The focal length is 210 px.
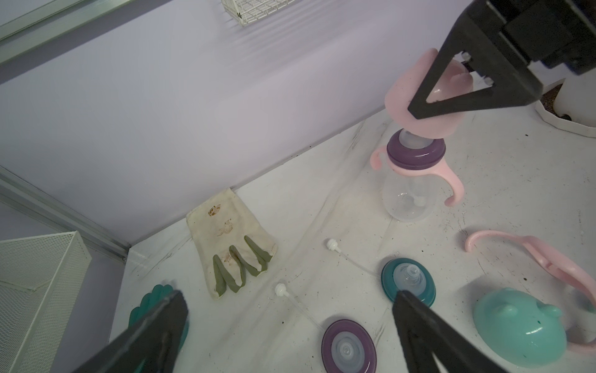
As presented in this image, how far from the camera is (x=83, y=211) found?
482mm

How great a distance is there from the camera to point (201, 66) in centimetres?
39.9

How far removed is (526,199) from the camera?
0.326 meters

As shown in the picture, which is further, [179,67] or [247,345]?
[179,67]

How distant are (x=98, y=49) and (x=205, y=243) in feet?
1.206

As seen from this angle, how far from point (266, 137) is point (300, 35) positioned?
21.8 cm

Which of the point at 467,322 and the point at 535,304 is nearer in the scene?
the point at 535,304

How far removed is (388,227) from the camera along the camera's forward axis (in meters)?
0.366

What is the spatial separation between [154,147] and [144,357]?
1.563 ft

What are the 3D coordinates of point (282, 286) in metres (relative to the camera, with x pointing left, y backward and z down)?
(0.017, -0.344, 0.158)

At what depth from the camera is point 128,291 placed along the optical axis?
1.486 ft

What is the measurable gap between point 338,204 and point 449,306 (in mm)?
219

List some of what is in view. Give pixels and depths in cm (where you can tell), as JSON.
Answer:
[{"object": "loose purple collar", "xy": [349, 347], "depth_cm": 25.8}, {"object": "pink ring", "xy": [541, 249]}, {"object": "standing bottle", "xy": [409, 190]}]

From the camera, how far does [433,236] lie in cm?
33.5

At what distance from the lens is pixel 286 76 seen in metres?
0.465

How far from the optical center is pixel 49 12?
11.03 inches

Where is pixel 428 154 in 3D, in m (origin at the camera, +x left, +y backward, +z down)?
(-0.165, -0.255, -0.033)
